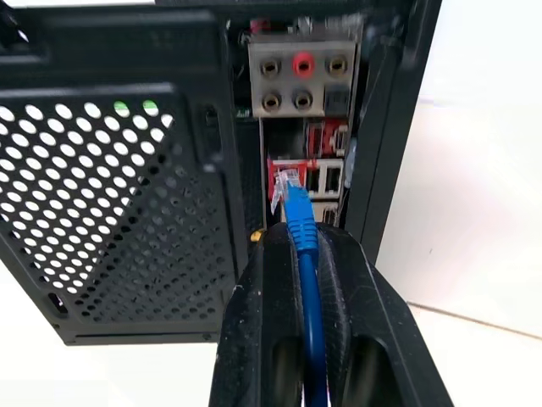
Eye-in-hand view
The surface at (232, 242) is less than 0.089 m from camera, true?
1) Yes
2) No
2

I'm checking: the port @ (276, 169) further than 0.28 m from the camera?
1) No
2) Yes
1

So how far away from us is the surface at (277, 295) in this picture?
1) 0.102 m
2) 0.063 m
2

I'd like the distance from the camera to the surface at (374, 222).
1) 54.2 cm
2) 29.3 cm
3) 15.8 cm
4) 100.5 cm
3

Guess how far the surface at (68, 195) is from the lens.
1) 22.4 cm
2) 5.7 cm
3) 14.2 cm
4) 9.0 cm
3

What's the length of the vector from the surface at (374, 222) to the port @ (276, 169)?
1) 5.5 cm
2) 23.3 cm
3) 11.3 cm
1

